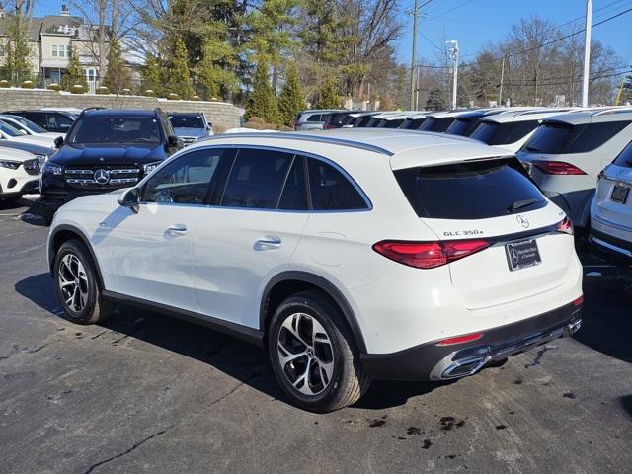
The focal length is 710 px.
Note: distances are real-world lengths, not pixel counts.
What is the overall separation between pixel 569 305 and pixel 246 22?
46457 mm

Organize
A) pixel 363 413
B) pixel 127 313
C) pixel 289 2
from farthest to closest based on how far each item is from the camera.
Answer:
1. pixel 289 2
2. pixel 127 313
3. pixel 363 413

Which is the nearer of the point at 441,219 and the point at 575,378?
the point at 441,219

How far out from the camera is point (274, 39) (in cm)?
4850

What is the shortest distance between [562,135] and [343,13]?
5391 centimetres

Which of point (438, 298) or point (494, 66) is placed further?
point (494, 66)

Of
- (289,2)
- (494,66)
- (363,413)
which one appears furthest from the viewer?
(494,66)

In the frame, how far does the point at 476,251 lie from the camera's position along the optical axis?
3.90m

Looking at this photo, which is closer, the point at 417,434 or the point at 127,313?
the point at 417,434

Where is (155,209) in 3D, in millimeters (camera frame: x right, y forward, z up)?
(-1232, 5426, 208)

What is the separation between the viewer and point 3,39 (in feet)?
160

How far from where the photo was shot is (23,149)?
1424 centimetres

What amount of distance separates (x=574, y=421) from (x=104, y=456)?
272 centimetres

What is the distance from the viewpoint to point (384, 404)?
4.51 metres

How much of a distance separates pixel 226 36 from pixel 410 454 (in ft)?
158

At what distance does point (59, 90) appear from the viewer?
38.8m

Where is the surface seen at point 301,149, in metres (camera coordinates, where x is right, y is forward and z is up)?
(-0.09, 4.61, 0.57)

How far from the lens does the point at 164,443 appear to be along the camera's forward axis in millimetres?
4008

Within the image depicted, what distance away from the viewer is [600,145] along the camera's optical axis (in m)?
8.36

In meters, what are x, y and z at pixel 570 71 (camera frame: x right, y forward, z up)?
(21.62, 60.09, 14.07)

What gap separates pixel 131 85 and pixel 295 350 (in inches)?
1715

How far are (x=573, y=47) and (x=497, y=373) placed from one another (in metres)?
59.3

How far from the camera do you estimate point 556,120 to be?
8859 millimetres
